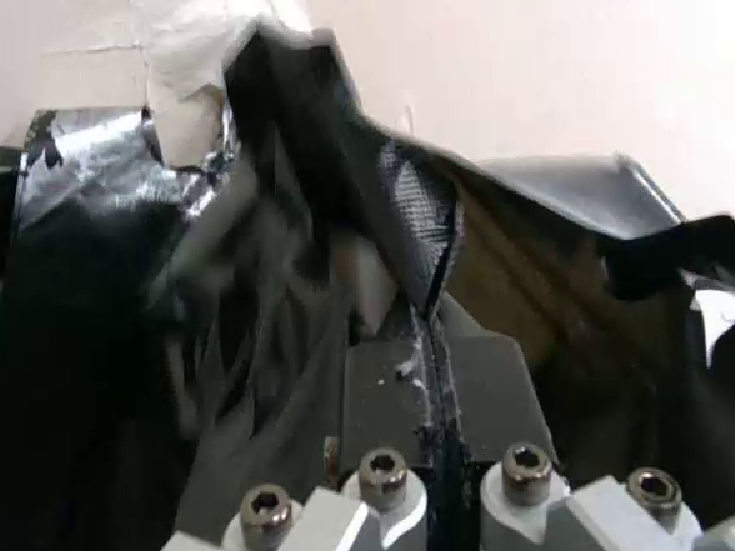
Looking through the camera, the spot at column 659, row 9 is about 83.5 cm away.
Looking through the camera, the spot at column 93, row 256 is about 32.8 cm away.
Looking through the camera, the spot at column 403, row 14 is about 51.4 cm away.
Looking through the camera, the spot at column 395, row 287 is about 15.8 cm away.
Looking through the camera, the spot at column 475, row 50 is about 58.0 cm away.
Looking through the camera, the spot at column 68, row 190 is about 32.0 cm away.
